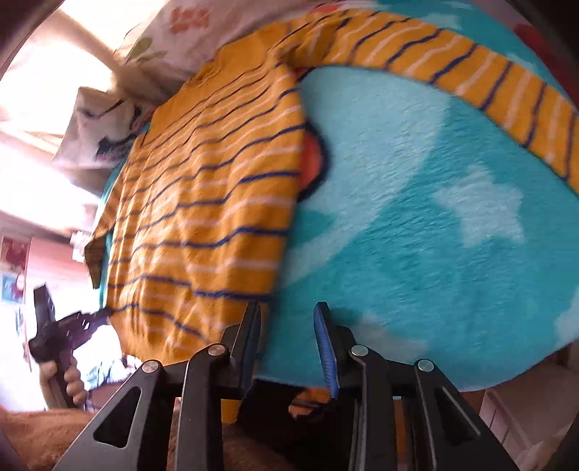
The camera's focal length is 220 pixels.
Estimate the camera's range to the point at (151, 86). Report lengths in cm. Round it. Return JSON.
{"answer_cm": 38}
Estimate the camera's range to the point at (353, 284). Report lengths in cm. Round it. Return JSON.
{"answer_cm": 14}
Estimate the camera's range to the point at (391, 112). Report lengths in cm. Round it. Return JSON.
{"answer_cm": 14}
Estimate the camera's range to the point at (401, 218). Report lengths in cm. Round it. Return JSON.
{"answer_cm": 13}
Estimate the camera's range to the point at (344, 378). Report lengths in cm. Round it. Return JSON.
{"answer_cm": 6}
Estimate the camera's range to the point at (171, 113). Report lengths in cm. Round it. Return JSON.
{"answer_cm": 35}
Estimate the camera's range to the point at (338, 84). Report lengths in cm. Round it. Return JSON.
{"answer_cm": 17}
